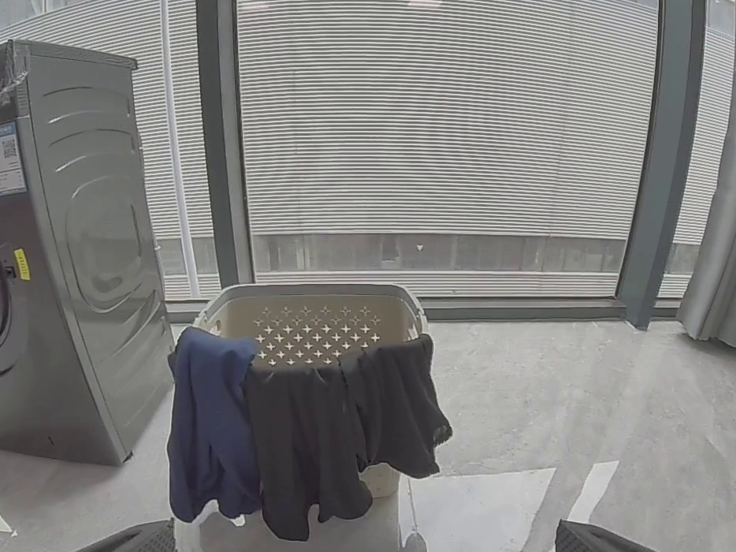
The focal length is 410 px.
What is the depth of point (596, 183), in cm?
131.8
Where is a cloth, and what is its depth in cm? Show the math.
Position in the image: (392, 393)
Opposite edges: (357, 419), (437, 402)
Size in pixels = √((437 - 357)² + (419 - 402)²) = 82 px
Real size ≈ 12.7 cm
Depth = focal length × real size / size in pixels = 410 × 12.7 / 82 = 63.5 cm
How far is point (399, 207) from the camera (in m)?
1.354
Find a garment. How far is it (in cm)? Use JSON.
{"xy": [214, 465], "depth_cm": 63.1}
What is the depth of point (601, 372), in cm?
114.2
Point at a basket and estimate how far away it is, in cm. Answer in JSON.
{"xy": [299, 322], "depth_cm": 84.0}
